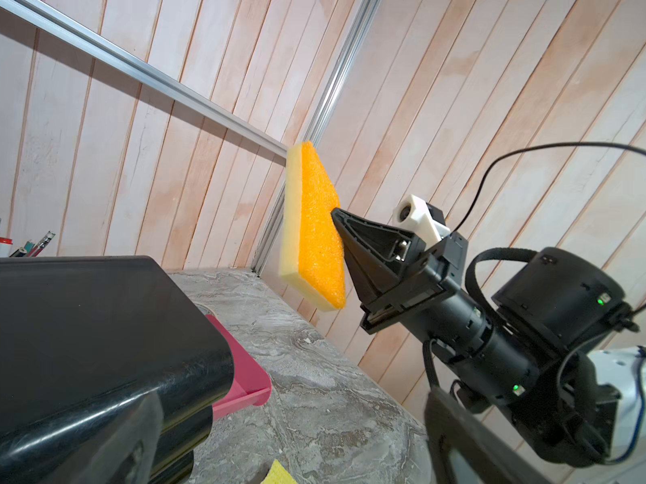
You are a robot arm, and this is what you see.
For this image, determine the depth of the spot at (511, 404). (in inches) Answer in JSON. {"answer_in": 8.8}
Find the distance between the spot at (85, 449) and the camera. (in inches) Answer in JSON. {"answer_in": 2.4}
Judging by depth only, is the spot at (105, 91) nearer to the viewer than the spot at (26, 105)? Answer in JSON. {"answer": false}
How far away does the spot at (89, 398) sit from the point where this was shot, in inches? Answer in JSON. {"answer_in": 5.6}
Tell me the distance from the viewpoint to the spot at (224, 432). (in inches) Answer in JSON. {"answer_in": 14.2}
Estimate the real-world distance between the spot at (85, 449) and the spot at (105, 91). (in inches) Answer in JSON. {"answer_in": 21.9}
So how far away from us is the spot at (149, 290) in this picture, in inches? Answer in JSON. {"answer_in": 9.8}
